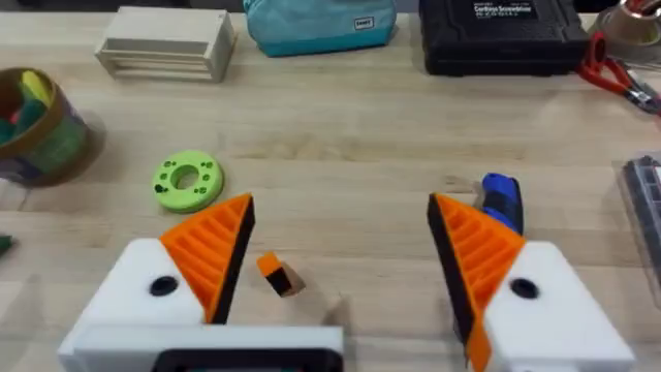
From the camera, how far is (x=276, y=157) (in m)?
0.532

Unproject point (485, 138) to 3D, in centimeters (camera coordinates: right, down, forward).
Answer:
(21.3, -5.8, 53.3)

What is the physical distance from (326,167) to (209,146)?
0.576 ft

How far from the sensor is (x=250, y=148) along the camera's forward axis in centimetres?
54.2

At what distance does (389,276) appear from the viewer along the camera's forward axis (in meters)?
0.445

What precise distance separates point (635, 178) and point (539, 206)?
123 millimetres

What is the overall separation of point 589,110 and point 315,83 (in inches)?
16.07

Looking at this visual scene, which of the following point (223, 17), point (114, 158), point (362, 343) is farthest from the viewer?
point (223, 17)

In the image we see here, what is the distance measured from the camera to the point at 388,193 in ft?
1.632

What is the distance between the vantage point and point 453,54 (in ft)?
1.830

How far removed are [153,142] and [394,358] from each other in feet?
1.435

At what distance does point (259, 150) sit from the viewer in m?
0.539

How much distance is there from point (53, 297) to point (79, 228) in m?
0.087

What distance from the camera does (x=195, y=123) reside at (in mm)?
568

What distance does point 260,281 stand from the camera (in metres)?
0.448

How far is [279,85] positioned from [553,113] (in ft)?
1.355

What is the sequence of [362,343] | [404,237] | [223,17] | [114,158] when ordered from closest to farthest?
[362,343] < [404,237] < [114,158] < [223,17]

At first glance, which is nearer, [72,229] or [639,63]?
[72,229]

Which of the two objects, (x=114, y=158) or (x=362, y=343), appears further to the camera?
(x=114, y=158)

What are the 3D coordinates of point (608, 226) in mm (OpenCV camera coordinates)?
(336, 57, 463)

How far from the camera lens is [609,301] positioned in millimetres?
422

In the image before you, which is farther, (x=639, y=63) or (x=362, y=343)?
(x=639, y=63)

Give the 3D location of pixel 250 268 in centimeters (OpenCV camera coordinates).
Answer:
(-10.2, 10.6, 45.6)
